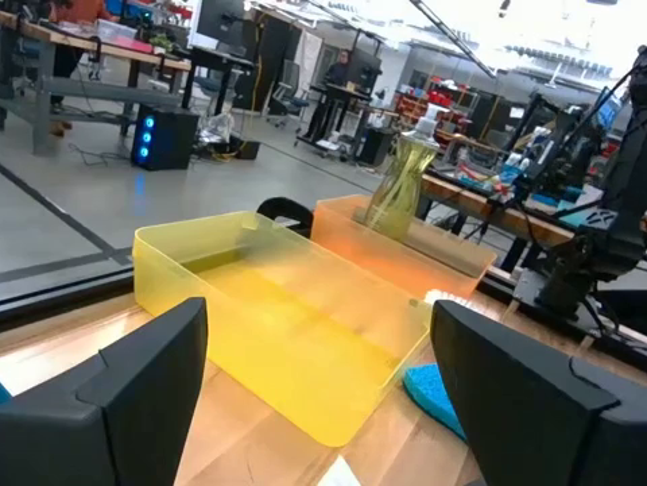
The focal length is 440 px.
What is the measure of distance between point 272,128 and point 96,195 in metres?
2.709

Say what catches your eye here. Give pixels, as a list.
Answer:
- yellow bin [286,324]

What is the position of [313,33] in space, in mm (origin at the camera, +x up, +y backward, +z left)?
(2180, -4551, 110)

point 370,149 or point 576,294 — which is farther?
point 370,149

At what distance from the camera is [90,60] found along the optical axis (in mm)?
3040

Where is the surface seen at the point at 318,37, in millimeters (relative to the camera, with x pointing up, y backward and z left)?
(2146, -4571, 55)

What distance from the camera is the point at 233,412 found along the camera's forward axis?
0.314m

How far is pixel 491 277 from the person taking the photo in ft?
2.619

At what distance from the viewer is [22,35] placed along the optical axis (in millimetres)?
2875

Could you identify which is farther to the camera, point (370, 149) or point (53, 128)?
point (370, 149)

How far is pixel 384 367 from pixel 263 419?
0.157 metres

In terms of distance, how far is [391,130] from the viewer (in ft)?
15.552

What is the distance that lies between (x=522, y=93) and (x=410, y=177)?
452.0 centimetres

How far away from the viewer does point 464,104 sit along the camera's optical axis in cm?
462.1

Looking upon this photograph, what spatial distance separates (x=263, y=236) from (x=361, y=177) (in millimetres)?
4110

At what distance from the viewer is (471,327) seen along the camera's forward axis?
3.60 inches

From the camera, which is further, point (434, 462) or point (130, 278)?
point (130, 278)

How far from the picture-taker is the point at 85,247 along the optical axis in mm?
2007
